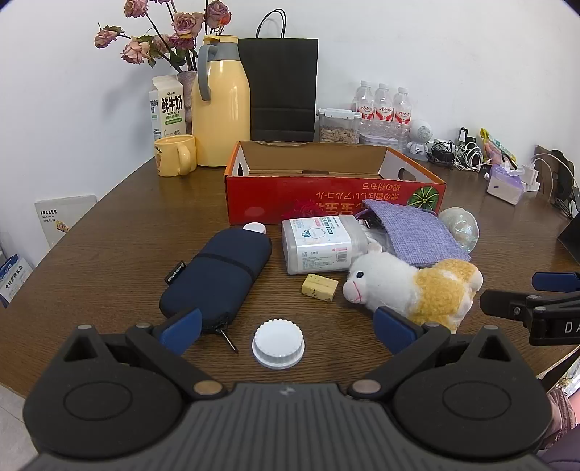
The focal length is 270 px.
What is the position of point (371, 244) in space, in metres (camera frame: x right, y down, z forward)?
(0.080, 0.002, 0.255)

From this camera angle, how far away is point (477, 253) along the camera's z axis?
1.074 feet

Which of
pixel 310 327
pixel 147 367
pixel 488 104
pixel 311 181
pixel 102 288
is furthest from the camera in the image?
pixel 488 104

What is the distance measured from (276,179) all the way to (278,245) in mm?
81

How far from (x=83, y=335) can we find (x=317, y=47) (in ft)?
2.38

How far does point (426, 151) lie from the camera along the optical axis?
784 mm

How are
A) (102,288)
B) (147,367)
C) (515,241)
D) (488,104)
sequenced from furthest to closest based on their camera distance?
(488,104)
(515,241)
(102,288)
(147,367)

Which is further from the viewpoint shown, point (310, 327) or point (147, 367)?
point (310, 327)

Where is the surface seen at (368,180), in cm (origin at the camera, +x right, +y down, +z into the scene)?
(10.6, -8.2, 34.0)

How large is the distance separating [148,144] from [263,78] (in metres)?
0.44

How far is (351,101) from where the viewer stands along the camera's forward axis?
0.74 meters

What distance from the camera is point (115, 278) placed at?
0.26 m

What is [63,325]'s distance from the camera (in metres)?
0.19

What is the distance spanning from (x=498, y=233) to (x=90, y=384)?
0.55m

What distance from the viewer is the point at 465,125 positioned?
2.511 ft

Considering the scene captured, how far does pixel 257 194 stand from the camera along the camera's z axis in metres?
0.34

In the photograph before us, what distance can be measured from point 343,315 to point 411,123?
753mm

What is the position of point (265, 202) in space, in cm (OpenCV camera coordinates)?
(-3.0, -5.1, 34.6)

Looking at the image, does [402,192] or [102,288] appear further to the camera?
[402,192]

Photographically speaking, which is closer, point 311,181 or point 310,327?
point 310,327

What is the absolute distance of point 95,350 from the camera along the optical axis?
0.216ft

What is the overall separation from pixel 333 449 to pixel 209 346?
18.3 centimetres

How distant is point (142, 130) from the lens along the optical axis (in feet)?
2.45
